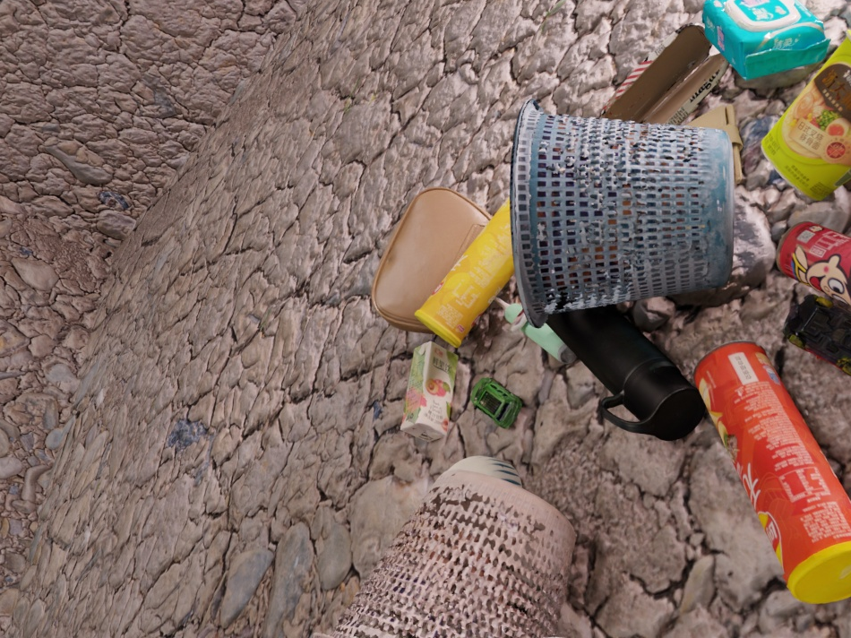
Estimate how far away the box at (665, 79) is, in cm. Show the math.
Opposite edges: (606, 118), (700, 24)
True span across the line of sight ≈ 15.6 cm
Span in pixels = sqrt((700 - 606)^2 + (118 - 24)^2) = 133 px
Focal length ≈ 820 px
Depth = focal length * true span / span in pixels = 820 * 15.6 / 133 = 96.2 cm
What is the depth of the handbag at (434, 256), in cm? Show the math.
Opposite edges: (460, 193), (390, 324)
True span across the line of sight ≈ 20.7 cm
Span in pixels = sqrt((460 - 390)^2 + (324 - 193)^2) = 149 px
Depth = focal length * true span / span in pixels = 820 * 20.7 / 149 = 113.9 cm
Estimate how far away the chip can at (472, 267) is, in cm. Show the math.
Opposite edges: (509, 202), (416, 318)
True span across the line of sight ≈ 19.2 cm
Span in pixels = sqrt((509 - 416)^2 + (318 - 202)^2) = 149 px
Depth = focal length * true span / span in pixels = 820 * 19.2 / 149 = 105.7 cm
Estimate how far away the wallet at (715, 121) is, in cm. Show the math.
Opposite edges: (694, 118), (743, 179)
True span across the line of sight ≈ 8.6 cm
Span in pixels = sqrt((743 - 694)^2 + (179 - 118)^2) = 78 px
Depth = focal length * true span / span in pixels = 820 * 8.6 / 78 = 90.4 cm
